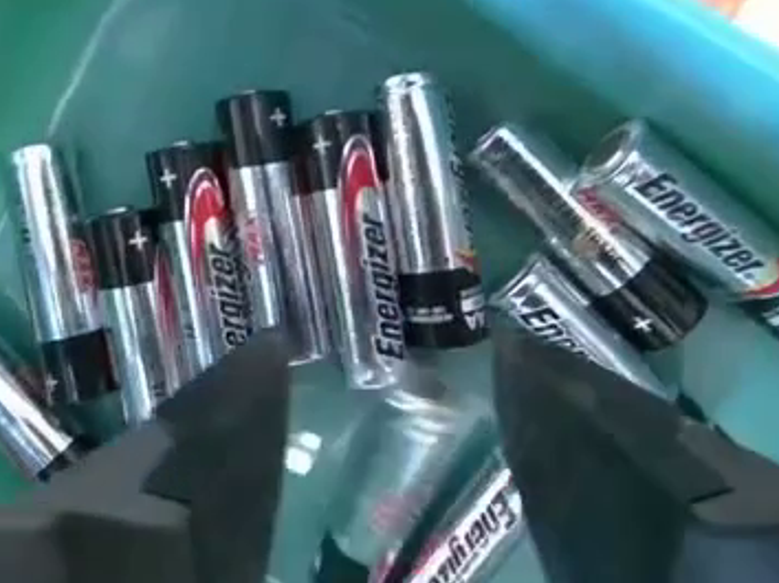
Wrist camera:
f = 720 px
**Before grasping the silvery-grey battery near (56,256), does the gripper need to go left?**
Yes

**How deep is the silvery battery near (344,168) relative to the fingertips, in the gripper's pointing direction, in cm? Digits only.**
2.2

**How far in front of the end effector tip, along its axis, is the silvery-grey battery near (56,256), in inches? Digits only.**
0.9

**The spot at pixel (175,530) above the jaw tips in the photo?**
No

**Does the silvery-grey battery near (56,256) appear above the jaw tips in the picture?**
Yes

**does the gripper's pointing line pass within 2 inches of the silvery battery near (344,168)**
Yes

